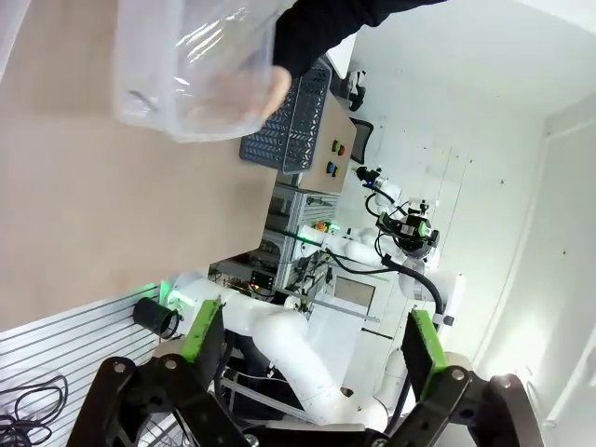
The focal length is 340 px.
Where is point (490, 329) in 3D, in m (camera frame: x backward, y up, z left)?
(-3.238, -1.126, -2.144)

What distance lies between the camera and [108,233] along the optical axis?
49.9 centimetres

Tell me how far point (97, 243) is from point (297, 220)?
156.4 centimetres

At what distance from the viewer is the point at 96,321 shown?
677 millimetres

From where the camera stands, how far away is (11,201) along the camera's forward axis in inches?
12.32

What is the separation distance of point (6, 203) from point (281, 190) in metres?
1.805

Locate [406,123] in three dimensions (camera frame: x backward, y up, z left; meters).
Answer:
(-3.479, 1.157, -1.194)

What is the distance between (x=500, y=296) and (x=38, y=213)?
12.972 ft

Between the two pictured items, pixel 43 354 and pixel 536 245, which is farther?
pixel 536 245

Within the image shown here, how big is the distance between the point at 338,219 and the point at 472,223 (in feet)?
4.848

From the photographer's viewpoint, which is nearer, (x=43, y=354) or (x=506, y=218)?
(x=43, y=354)

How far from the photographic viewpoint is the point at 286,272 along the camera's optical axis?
204.8cm

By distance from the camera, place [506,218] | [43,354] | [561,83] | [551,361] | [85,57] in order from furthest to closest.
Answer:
1. [506,218]
2. [561,83]
3. [551,361]
4. [43,354]
5. [85,57]

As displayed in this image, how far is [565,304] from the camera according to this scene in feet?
6.930

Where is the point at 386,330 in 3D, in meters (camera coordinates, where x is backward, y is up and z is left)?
(-3.304, -1.050, -0.905)

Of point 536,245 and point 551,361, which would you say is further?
point 536,245

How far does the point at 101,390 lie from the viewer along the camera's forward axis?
82 millimetres

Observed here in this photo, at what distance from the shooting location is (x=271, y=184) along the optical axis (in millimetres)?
1085

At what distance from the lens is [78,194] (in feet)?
1.379

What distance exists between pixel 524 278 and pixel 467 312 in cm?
76.0

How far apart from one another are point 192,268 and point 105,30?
0.559 meters

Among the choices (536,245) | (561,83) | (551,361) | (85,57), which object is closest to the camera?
(85,57)

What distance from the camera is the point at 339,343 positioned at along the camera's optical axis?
198.2 centimetres
